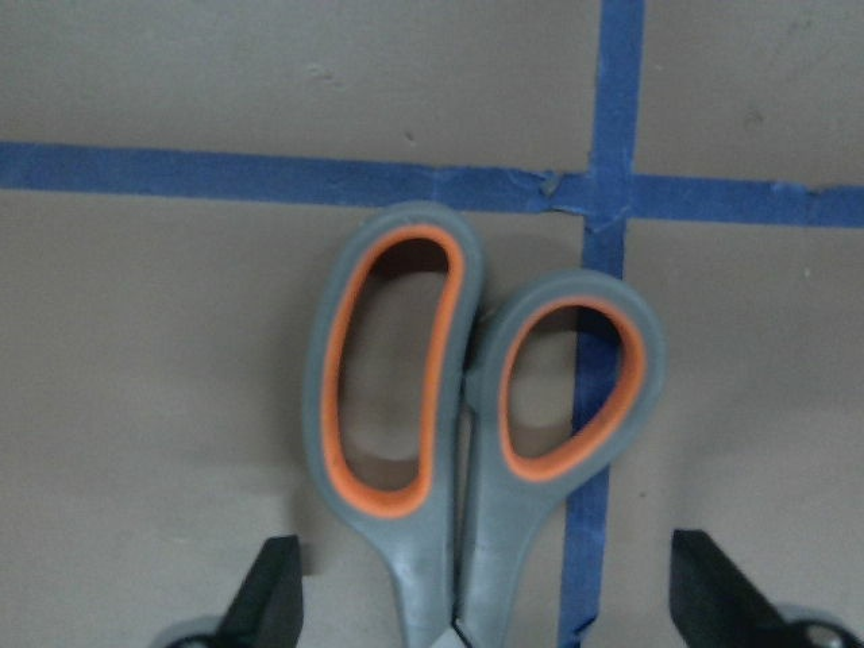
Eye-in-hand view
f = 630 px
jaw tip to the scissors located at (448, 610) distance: 19 millimetres
